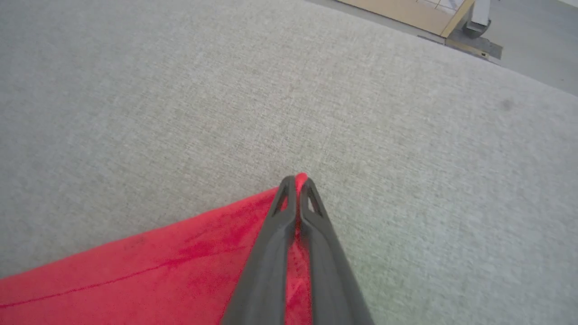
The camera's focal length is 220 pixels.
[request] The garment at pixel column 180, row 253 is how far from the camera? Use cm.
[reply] 10.7
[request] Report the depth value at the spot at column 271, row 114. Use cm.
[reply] 13.7
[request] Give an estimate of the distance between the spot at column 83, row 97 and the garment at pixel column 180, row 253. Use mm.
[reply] 125
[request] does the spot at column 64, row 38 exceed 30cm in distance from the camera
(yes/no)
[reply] No
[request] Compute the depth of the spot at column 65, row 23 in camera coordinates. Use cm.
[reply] 16.5
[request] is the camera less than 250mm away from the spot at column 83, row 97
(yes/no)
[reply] Yes
